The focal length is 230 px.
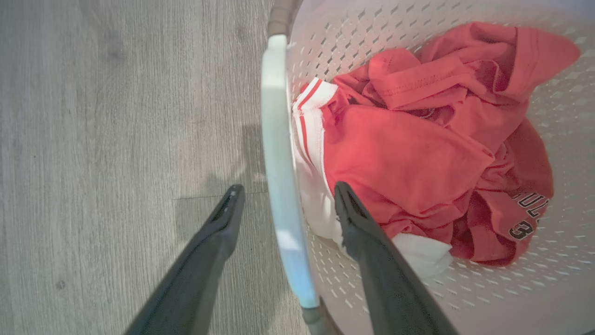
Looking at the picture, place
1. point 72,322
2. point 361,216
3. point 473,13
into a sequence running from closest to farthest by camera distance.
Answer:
point 361,216 < point 473,13 < point 72,322

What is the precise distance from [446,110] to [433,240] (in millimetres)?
112

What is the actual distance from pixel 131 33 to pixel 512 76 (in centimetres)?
36.9

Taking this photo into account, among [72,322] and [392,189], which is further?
[72,322]

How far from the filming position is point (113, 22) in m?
0.242

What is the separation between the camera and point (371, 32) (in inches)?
6.89

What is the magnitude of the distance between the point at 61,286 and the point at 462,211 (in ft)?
1.337

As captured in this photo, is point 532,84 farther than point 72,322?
No

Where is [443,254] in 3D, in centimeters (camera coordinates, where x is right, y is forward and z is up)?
(12.5, 19.2, -8.1)

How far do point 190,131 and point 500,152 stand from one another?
1.017 ft

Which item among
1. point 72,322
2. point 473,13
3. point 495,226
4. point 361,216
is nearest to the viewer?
point 361,216

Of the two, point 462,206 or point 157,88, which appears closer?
point 462,206

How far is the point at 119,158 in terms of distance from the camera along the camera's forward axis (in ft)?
0.770

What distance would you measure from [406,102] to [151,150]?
9.95 inches

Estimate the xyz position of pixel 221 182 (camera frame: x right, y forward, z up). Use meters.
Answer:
(-0.080, 0.242, -0.023)

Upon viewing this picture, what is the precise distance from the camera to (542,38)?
0.175 metres

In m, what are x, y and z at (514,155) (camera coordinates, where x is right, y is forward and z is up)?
(0.227, 0.230, 0.005)

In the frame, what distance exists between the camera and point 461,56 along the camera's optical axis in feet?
0.607

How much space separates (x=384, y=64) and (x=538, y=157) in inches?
7.56

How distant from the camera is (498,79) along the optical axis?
7.25 inches

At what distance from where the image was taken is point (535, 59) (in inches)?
6.95

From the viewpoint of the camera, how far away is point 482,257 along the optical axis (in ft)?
0.612

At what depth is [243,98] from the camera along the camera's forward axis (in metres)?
0.249
